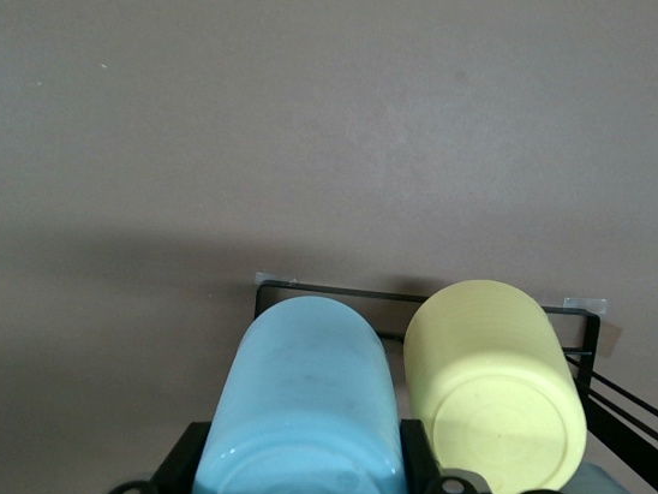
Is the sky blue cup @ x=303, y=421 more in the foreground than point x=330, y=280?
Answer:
Yes.
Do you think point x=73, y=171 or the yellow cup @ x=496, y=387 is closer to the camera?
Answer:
The yellow cup @ x=496, y=387.
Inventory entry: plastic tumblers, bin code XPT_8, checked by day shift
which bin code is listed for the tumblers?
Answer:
XPT_8
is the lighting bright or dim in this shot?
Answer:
fairly dim, with soft shadows
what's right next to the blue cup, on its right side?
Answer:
a yellow cup
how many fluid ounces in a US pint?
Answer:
16 fluid ounces
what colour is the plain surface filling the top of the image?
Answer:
greyish brown
